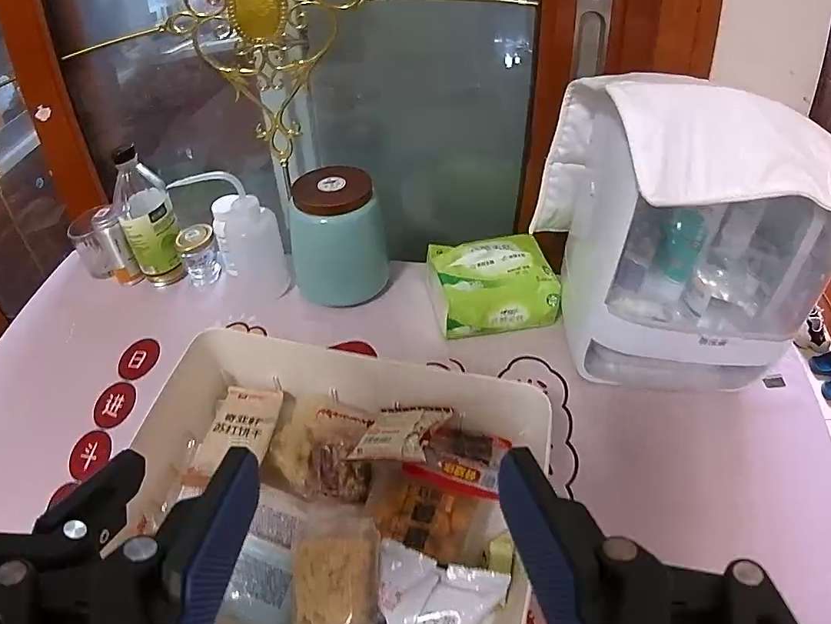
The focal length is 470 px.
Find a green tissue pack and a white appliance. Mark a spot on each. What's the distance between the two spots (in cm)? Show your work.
Green tissue pack: pixel (485, 286), depth ≈ 47.5 cm
White appliance: pixel (677, 182), depth ≈ 25.9 cm
Gap across the image ≈ 10.6 cm
Depth gap = 47.5 - 25.9 = 21.6 cm
Total distance = √(gap across the image² + depth gap²) = √(10.6² + 21.6²) = 24.1 cm
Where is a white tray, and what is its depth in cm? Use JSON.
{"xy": [221, 359], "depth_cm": 44.2}
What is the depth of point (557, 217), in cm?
47.4
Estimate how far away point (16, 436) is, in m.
0.443
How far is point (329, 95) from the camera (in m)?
0.493
